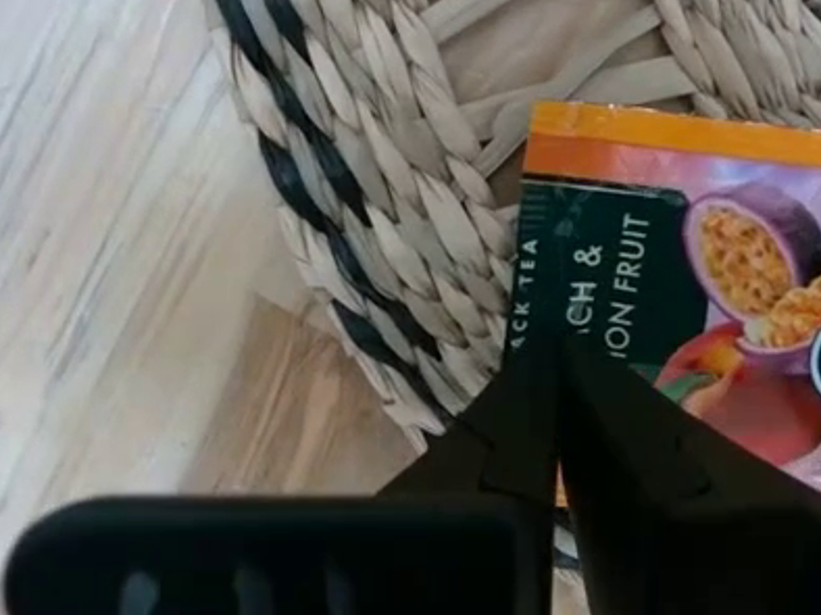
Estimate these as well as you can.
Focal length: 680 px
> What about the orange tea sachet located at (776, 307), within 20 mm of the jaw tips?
No
